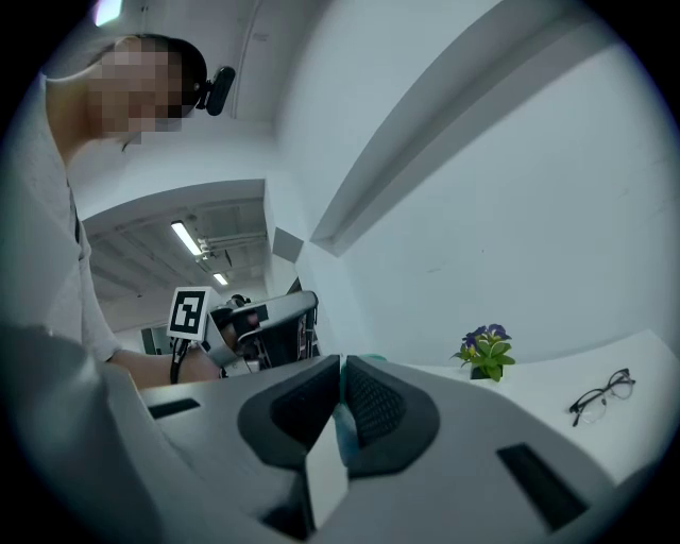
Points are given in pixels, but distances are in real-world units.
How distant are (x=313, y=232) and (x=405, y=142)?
64.7 centimetres

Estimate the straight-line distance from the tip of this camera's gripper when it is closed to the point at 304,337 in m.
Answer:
0.129

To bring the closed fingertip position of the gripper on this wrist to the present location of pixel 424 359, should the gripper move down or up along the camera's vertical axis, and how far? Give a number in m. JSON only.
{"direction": "down", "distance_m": 0.307}

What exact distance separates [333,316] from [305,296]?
767mm

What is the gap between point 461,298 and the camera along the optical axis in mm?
438

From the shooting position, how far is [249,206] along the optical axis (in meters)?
2.588

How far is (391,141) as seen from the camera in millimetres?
436

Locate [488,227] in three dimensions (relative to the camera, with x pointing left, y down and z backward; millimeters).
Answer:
(-396, -129, -335)

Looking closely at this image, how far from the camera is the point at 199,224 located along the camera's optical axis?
249.3 centimetres

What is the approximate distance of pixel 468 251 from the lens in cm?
39.8

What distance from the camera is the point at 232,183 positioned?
3.340ft

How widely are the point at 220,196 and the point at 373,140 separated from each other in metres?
1.317

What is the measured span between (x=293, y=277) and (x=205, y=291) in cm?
163.6

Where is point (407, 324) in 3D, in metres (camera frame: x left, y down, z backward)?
(-0.288, 0.215, -0.658)

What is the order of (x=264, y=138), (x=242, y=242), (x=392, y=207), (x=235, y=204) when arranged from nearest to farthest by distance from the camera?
(x=392, y=207)
(x=264, y=138)
(x=235, y=204)
(x=242, y=242)

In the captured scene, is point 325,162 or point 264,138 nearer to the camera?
point 325,162

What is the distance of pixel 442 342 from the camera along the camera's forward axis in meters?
0.515

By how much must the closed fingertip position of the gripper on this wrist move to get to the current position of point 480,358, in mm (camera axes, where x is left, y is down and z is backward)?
(-259, 98, -110)

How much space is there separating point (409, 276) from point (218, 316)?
61.2cm

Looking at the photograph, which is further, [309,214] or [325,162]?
[309,214]

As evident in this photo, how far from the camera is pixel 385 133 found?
39.7 centimetres

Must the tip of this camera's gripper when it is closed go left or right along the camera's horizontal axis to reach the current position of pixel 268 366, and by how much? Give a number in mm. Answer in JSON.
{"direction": "left", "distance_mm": 96}

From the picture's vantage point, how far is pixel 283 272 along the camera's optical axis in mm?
2241

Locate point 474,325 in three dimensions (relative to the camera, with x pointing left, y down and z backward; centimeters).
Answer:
(-41.7, 15.7, -40.7)

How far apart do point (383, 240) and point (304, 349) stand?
588 mm

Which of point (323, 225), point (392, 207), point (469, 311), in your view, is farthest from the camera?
point (323, 225)

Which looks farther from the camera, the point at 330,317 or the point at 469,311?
the point at 330,317
